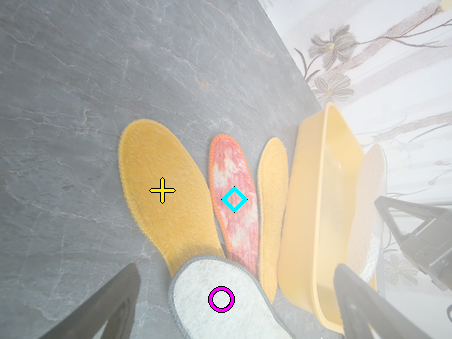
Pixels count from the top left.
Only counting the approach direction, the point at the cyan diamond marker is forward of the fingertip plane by 137 millimeters.
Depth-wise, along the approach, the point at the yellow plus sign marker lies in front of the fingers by 92 millimeters.
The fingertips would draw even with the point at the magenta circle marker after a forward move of 52 millimeters.
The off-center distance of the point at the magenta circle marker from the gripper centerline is 17 millimeters to the left.
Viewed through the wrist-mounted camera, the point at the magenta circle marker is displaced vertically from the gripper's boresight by 111 millimeters down.
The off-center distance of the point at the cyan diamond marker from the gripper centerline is 5 millimeters to the left.
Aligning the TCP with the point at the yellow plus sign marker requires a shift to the left.
